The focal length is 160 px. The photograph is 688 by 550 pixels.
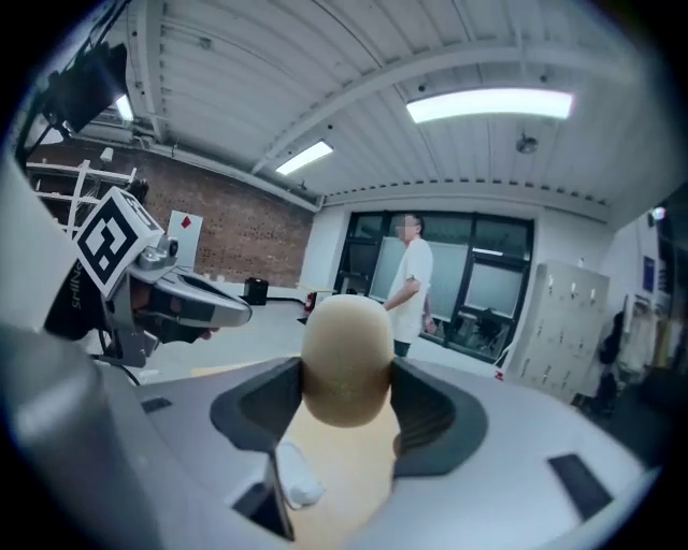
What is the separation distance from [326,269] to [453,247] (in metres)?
2.651

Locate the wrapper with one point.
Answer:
[297,479]

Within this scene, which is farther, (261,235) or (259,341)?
(261,235)

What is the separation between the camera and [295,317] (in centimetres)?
338.0

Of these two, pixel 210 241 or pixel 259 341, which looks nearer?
pixel 259 341

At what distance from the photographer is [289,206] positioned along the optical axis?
12.509 ft

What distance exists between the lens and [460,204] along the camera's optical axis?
7.174 ft

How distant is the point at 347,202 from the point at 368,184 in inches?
26.06

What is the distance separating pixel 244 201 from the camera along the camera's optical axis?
3.089m

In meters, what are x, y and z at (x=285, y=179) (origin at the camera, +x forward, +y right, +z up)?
(3.438, -1.357, 2.444)

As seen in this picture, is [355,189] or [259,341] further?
[355,189]

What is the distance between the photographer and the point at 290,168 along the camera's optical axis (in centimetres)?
230.9

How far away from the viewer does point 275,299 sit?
160.57 inches

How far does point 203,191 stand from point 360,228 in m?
3.513

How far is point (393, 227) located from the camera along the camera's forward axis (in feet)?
10.306

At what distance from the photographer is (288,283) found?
425.7cm

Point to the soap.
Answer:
[347,361]

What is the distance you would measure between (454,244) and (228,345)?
3.699 meters

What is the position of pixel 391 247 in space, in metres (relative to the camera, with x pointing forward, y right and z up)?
(3.088, 0.989, 0.658)
